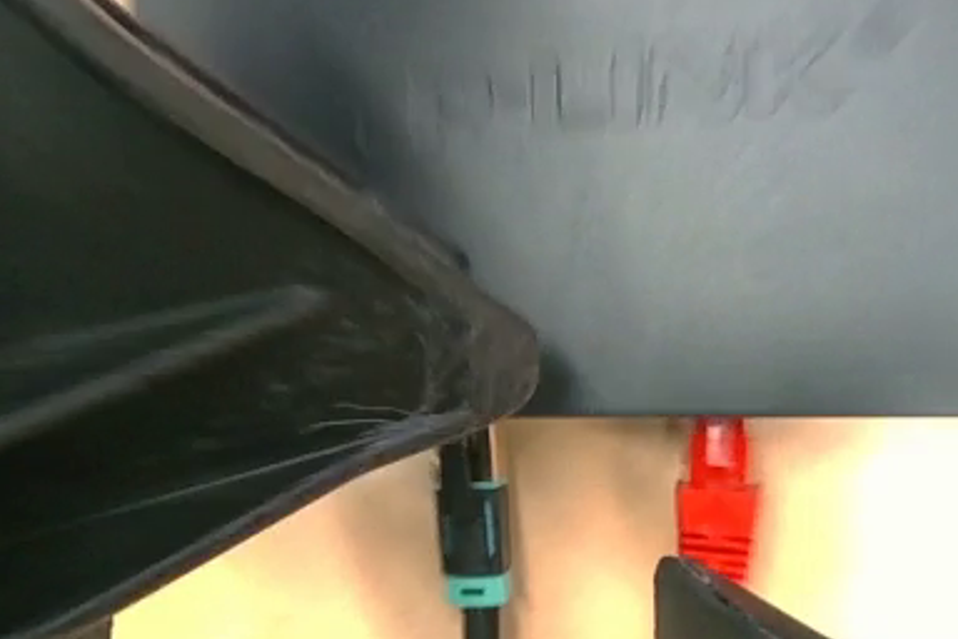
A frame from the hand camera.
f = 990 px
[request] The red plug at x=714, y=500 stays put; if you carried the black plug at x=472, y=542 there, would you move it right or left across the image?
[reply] right
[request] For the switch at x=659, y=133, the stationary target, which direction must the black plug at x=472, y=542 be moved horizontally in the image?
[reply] right
